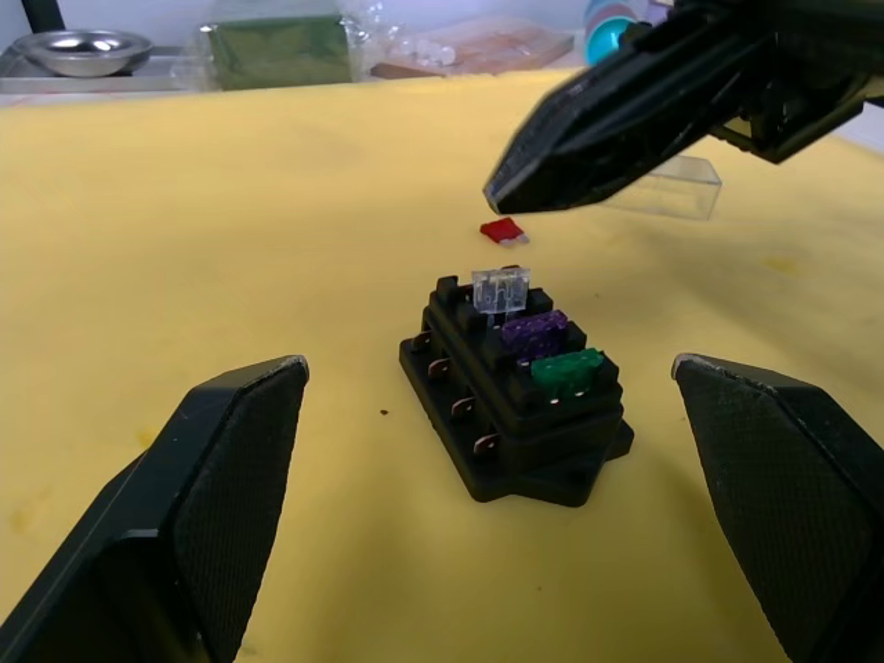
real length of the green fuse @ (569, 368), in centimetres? About 1.8 centimeters
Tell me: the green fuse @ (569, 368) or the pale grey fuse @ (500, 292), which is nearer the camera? The green fuse
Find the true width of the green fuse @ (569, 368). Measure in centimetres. About 1.1 centimeters
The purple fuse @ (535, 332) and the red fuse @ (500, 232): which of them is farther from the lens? The red fuse
